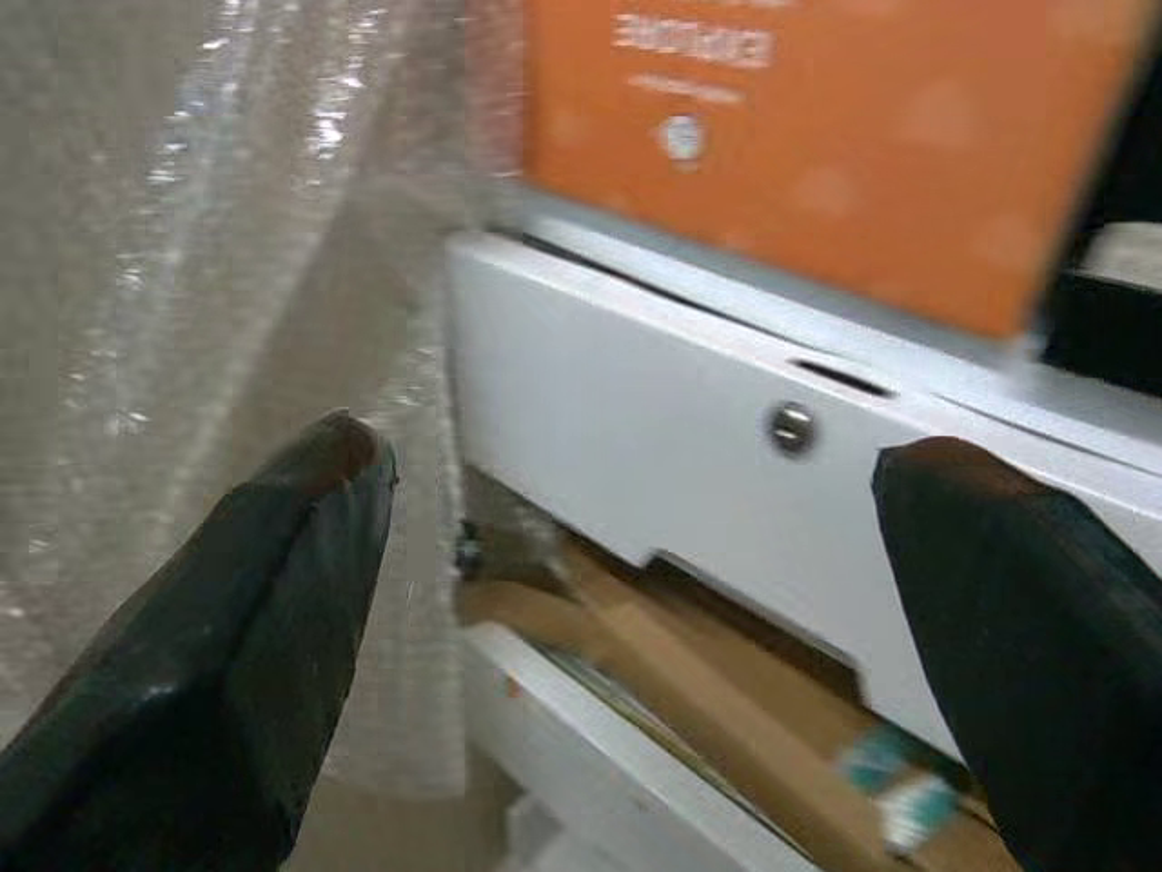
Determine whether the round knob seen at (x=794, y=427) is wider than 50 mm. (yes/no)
No
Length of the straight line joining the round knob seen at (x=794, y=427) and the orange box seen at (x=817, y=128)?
roughly 10.7 cm
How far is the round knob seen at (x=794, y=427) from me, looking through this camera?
Somewhere near 28.3 cm.
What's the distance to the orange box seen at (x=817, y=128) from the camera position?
Around 24.6 cm.
